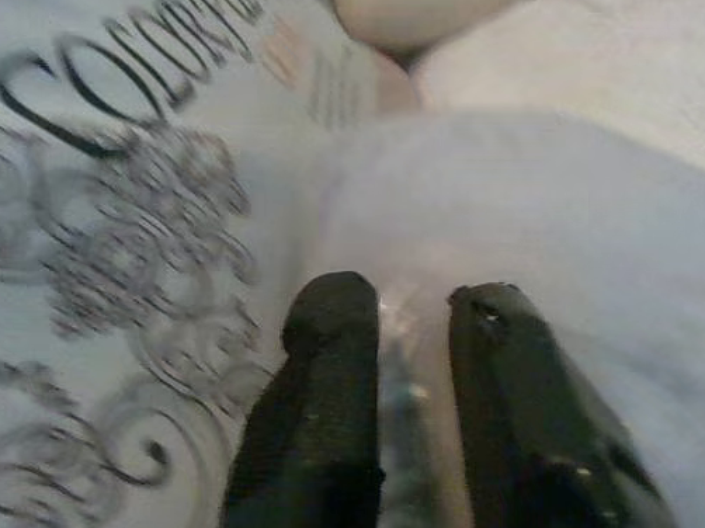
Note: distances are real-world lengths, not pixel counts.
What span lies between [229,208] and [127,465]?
0.157 meters

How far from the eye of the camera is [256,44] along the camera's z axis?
484 mm

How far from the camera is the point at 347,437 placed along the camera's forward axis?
0.062 m

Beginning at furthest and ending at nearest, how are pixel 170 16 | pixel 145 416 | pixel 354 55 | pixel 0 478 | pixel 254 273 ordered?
pixel 354 55
pixel 170 16
pixel 254 273
pixel 145 416
pixel 0 478

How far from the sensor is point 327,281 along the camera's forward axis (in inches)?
3.50

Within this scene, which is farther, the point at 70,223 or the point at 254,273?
the point at 254,273

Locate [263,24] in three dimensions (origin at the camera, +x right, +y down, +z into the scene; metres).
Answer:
(-0.083, -0.222, 0.535)

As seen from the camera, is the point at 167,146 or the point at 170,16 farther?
the point at 170,16

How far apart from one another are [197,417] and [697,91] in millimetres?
524

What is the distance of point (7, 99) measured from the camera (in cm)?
23.7

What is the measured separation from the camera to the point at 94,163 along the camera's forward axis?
25.1 cm

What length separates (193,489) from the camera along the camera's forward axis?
190mm

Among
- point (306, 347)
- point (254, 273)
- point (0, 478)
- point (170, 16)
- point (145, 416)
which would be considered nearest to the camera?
point (306, 347)

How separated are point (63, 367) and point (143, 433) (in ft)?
0.108

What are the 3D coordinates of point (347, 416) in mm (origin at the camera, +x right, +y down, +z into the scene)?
(-1, 17, 64)

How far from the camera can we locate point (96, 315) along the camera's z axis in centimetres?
20.5

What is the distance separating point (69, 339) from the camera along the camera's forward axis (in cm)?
19.2

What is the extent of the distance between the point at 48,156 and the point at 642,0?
0.751 m

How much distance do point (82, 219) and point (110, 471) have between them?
10.1cm

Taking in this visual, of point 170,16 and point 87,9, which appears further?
point 170,16

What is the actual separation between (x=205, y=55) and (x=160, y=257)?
20.6 cm

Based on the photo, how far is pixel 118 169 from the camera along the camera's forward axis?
260mm

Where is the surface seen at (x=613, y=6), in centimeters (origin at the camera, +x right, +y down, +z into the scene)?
(34.7, -34.3, 75.4)
